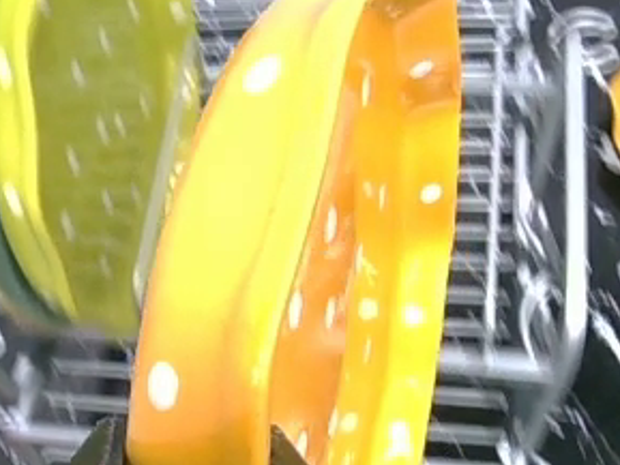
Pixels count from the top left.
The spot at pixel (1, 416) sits 56.9cm from the camera.
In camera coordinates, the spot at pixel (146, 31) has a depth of 39.6cm.
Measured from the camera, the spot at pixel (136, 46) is 38.3cm away.
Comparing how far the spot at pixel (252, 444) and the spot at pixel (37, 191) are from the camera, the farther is the spot at pixel (37, 191).
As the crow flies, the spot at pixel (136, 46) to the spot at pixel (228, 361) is 29.6cm.
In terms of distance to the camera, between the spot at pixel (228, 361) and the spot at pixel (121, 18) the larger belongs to the spot at pixel (121, 18).
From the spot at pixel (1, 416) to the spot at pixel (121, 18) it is 33.1cm.
